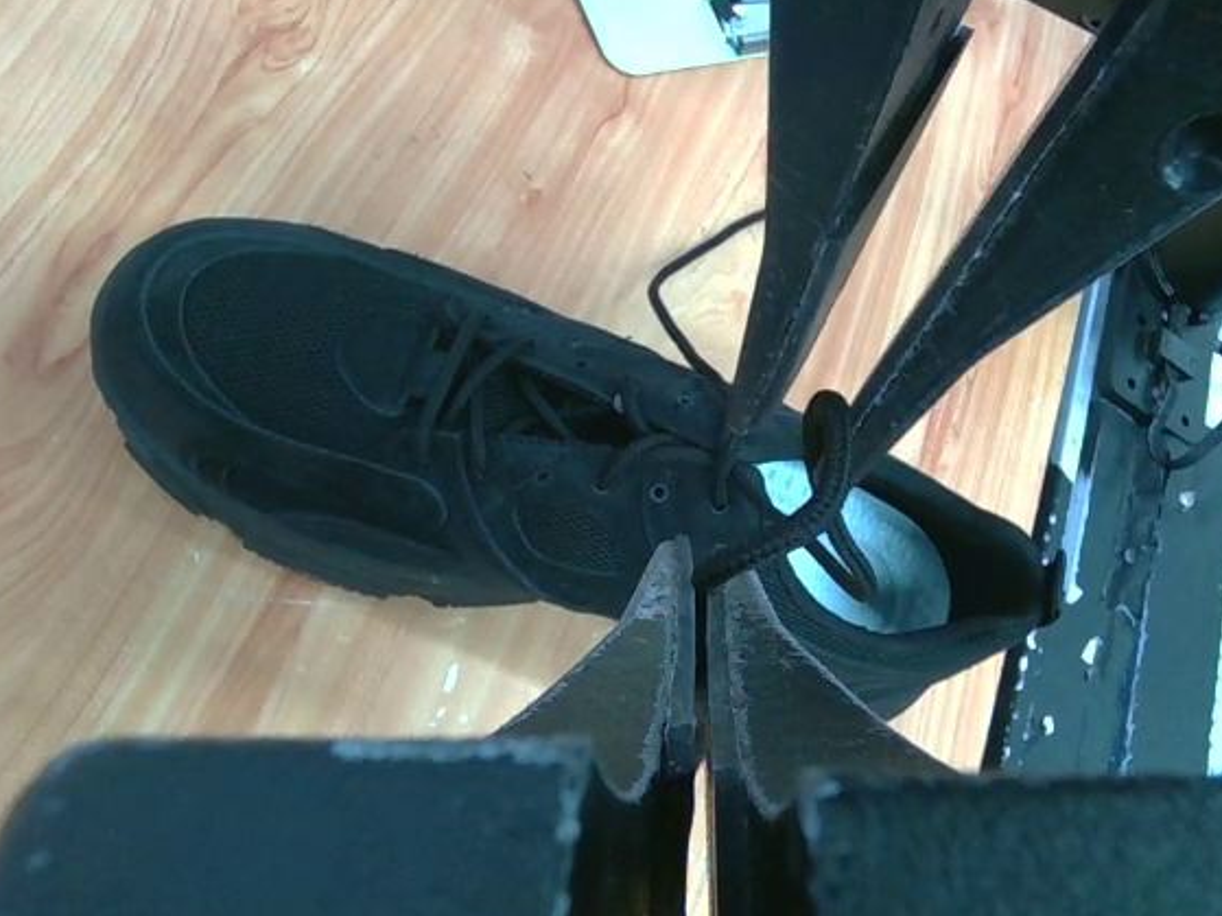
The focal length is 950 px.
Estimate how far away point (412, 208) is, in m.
0.333
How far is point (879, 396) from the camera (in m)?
0.128
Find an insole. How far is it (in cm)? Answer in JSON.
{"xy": [910, 602], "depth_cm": 30.7}
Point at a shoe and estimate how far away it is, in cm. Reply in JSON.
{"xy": [433, 442], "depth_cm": 24.0}
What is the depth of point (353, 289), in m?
0.250
